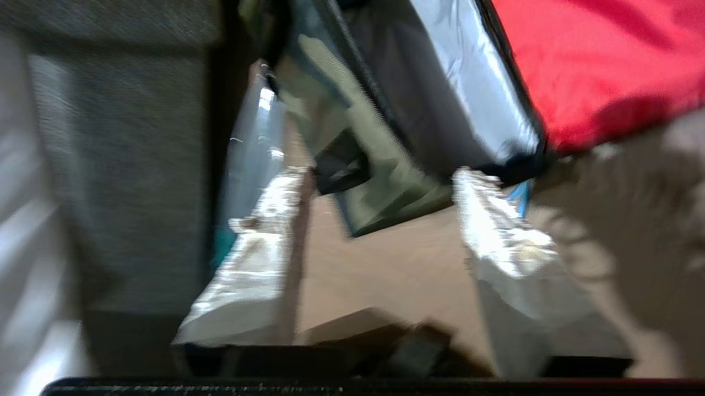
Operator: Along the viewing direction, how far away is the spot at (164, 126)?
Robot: ~50.8 cm.
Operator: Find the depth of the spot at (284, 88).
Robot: ~36.6 cm.
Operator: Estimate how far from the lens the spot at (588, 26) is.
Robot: ~35.5 cm.
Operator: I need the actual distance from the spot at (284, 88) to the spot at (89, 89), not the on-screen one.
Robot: ~25.2 cm.
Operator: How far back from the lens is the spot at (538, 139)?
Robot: ~37.7 cm.
